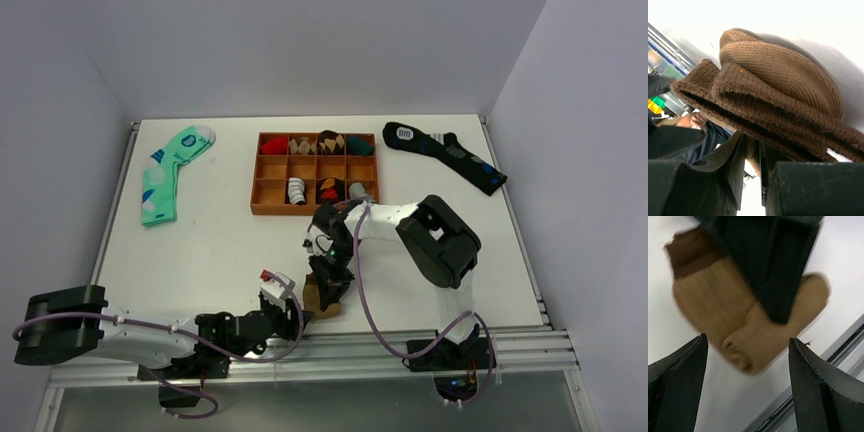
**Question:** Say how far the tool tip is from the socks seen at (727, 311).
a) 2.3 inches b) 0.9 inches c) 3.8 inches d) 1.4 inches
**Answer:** d) 1.4 inches

